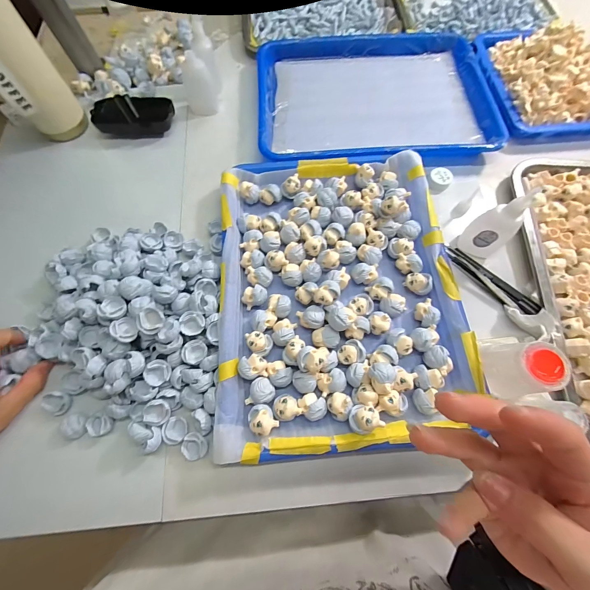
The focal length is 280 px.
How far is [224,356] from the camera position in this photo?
0.27 metres

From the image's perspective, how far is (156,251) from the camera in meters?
0.32

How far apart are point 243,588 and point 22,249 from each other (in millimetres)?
530

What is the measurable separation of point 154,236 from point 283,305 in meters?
0.18

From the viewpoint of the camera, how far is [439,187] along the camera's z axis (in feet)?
1.22

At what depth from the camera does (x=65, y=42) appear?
400 mm

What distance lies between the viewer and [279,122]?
1.348ft

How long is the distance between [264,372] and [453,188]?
34.0cm

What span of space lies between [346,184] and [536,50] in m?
0.37

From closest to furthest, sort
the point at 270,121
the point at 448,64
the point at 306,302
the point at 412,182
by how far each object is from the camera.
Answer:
the point at 306,302 < the point at 412,182 < the point at 270,121 < the point at 448,64

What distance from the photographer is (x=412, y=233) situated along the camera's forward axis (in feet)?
1.07

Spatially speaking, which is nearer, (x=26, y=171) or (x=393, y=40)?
(x=26, y=171)

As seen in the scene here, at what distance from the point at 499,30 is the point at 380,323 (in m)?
0.56

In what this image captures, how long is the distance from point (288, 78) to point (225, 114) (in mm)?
117

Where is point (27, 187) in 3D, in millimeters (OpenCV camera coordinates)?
(-395, -159, 414)

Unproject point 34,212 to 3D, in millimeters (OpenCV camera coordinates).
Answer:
(-400, -127, 430)

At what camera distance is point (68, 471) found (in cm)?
26.0

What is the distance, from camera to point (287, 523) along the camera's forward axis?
0.988 ft

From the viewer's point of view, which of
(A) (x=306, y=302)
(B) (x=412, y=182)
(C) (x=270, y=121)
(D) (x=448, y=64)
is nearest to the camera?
(A) (x=306, y=302)

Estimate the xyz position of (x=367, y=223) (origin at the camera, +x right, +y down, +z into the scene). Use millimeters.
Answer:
(86, -85, 333)

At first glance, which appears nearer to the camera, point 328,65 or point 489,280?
point 489,280

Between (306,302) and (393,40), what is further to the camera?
(393,40)

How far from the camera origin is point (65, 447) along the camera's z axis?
26.8cm
